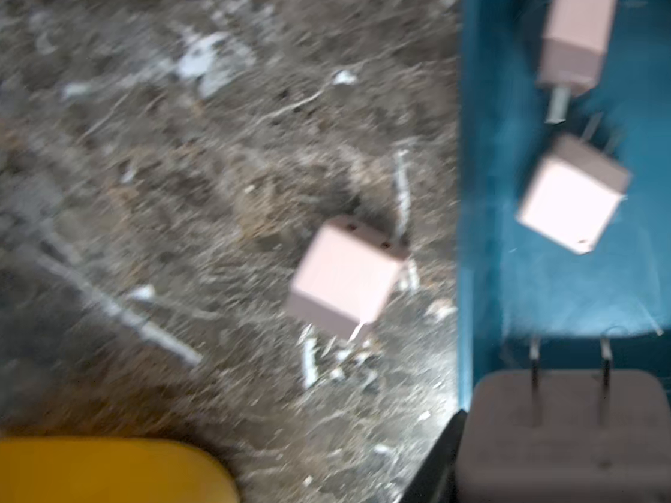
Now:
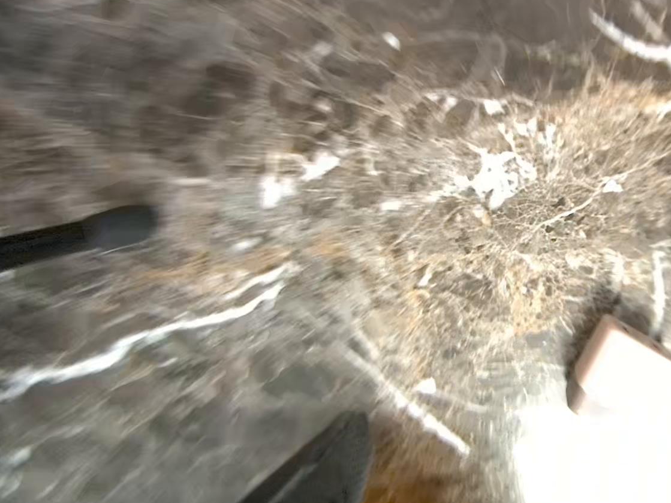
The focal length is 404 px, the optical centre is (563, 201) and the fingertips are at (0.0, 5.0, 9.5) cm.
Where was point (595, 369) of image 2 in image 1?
[304, 266]
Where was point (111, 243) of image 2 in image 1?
out of view
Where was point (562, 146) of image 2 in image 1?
[283, 29]
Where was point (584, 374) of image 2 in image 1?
[298, 276]
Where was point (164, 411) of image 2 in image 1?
out of view
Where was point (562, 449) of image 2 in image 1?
[305, 354]
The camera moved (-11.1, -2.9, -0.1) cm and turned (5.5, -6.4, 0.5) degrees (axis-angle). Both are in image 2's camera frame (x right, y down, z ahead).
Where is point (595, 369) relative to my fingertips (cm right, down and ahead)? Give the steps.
In image 1: (304, 266)
Lens distortion: small
Without the rotation = (304, 266) rotated by (-5.5, 6.4, -0.5) degrees = (360, 303)
Shift in x = 360 - 595 = -235 px
Pixels from centre = 360 - 563 = -203 px
Depth = (focal length * move right - pixels from centre * move ahead) / shift = (404 * (-11.1) - (-203) * (-0.1)) / (-235) = (-4484.4 - 20.3) / (-235) = -4504.7 / (-235) = 19.2 cm
Right of the camera ≈ 1.5 cm
Down from the camera ≈ 7.5 cm
Offset = (right, down, depth) - fingertips = (1.5, 7.5, 19.2) - (0.0, 5.0, 9.5) = (1.5, 2.5, 9.7) cm
Would closing now pinch that exact spot? no
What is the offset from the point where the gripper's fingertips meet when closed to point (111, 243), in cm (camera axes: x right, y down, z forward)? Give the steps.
In image 1: out of view, so can't triangulate
Depth ≈ 19.5 cm
Right of the camera ≈ -22.0 cm
Down from the camera ≈ 1.9 cm
Offset = (right, down, depth) - fingertips = (-22.0, 1.9, 19.5) - (0.0, 5.0, 9.5) = (-22.0, -3.1, 10.0) cm
Would closing now pinch that exact spot? no
